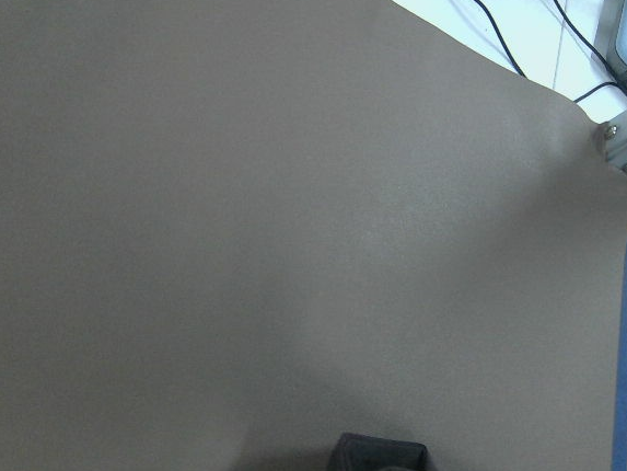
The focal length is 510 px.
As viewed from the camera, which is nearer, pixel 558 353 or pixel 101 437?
pixel 101 437

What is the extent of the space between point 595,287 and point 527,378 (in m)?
0.077

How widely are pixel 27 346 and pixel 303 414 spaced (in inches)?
4.19

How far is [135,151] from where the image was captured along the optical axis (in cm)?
22.0

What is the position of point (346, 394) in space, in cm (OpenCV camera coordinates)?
(1.4, 6.7, 21.5)

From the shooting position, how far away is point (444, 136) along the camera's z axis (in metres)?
0.286

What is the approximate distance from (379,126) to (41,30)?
0.544 feet

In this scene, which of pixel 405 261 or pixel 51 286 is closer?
pixel 51 286

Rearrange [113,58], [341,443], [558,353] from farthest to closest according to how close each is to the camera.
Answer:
1. [558,353]
2. [113,58]
3. [341,443]

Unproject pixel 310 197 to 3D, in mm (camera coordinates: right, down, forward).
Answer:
(-2, -18, 242)

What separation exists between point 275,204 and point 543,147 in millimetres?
179

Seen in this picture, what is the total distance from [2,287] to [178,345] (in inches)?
2.62

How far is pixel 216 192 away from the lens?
226mm

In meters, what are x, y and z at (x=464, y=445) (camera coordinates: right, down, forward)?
(0.067, 0.093, 0.226)

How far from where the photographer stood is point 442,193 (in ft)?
0.890

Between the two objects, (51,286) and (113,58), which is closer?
(51,286)

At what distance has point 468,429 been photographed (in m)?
0.229

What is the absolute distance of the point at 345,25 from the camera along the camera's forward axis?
289 millimetres

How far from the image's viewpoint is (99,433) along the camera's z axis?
0.586ft

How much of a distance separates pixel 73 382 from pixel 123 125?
0.357 ft

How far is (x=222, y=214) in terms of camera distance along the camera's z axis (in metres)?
0.224

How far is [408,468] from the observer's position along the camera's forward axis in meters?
0.206

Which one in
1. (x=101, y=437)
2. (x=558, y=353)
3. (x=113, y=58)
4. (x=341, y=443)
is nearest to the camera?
(x=101, y=437)
